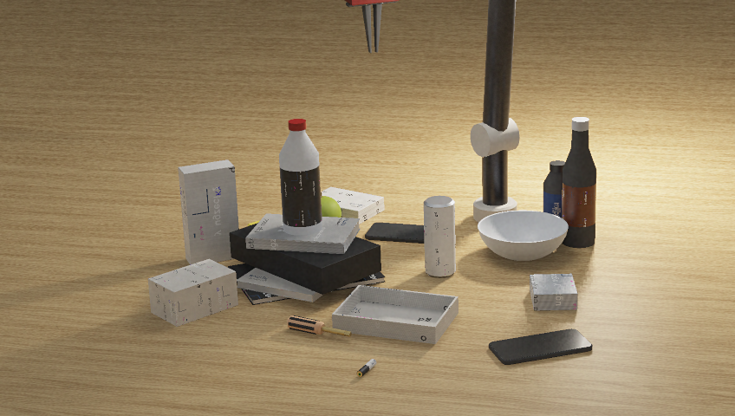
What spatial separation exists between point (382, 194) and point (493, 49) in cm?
43.9

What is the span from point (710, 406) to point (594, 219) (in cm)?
61.9

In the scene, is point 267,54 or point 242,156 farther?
point 267,54

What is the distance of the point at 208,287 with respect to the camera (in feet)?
7.671

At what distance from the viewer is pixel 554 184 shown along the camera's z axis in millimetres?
2614

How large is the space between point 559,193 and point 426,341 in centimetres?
52.0

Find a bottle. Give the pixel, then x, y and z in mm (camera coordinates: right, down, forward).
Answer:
(300, 182), at (-112, -43, 2397)

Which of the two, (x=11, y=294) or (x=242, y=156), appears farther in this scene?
(x=242, y=156)

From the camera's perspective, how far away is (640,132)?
3.198 metres

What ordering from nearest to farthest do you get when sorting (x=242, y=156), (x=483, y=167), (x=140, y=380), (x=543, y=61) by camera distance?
(x=140, y=380) < (x=483, y=167) < (x=242, y=156) < (x=543, y=61)

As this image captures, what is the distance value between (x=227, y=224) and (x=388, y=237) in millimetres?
299

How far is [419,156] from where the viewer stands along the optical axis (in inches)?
121.74

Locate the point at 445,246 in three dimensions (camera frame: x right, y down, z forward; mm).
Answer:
(133, 66, 2444)

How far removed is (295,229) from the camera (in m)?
2.427

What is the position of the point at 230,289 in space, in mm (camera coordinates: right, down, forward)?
(-225, 133, 2369)

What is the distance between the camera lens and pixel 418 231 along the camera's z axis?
104.41 inches

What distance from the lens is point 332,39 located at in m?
4.119

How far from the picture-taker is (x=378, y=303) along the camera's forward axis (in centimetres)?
236.7
